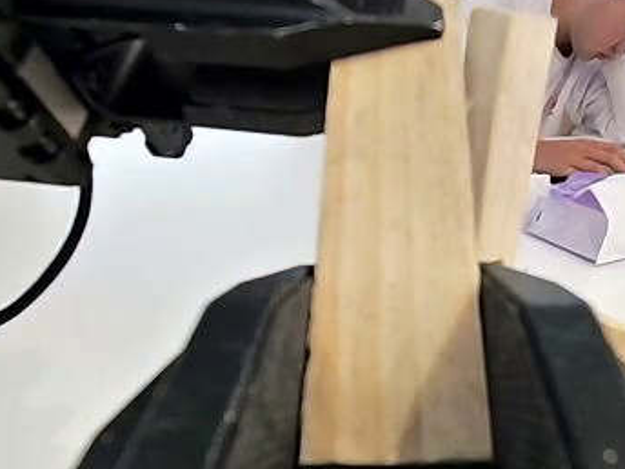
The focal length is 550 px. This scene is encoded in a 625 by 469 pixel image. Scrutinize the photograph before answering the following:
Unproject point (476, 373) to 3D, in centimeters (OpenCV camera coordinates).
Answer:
(2.6, 2.2, 8.3)

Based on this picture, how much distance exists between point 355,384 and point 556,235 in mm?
572

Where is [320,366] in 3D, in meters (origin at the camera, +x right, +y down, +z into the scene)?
(0.001, 0.021, 0.086)

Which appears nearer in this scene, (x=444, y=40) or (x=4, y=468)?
(x=444, y=40)

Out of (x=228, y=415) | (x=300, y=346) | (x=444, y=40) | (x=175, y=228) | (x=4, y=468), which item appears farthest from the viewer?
(x=175, y=228)

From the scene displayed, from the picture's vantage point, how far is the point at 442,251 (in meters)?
0.093

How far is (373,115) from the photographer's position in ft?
0.346

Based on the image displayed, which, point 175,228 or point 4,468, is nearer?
point 4,468

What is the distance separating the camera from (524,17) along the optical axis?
0.529 ft

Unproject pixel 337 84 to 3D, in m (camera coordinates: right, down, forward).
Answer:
(0.005, -0.029, 0.109)

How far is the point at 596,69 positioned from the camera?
1101 mm

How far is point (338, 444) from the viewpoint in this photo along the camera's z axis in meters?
0.080

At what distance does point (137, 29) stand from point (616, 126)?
3.923ft

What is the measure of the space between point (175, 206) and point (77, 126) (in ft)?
1.405

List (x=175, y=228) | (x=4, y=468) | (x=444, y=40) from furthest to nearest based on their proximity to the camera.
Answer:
(x=175, y=228)
(x=4, y=468)
(x=444, y=40)

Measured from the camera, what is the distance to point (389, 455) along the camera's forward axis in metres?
0.078

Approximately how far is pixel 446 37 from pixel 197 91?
0.182 feet

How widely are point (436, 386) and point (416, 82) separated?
0.058 meters

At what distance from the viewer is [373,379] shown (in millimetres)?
84

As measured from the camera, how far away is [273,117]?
0.127 metres

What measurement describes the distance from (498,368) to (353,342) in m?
0.023

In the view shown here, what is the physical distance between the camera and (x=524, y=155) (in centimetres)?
18.0
